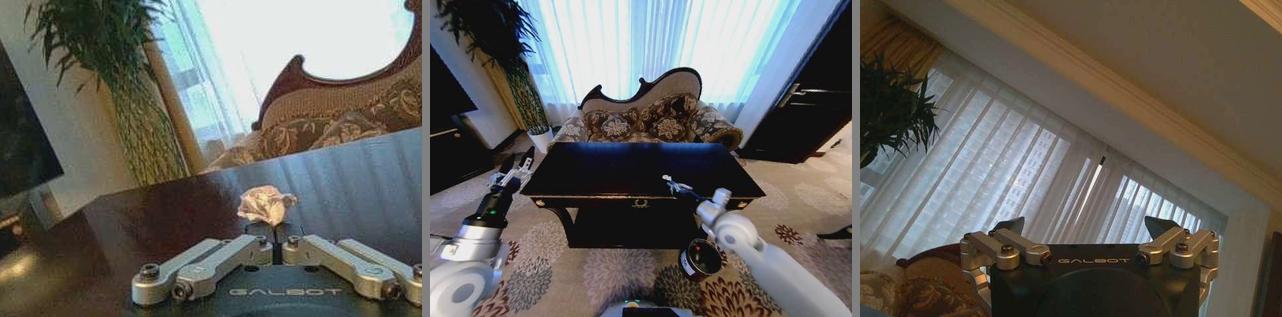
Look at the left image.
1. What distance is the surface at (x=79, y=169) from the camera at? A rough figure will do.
It's 288 cm away.
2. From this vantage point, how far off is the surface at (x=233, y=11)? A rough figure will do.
Approximately 255 cm.
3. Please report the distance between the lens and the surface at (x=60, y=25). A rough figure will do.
It's about 213 cm away.
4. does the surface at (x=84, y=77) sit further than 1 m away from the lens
Yes.
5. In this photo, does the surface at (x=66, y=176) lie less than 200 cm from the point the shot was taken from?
No.
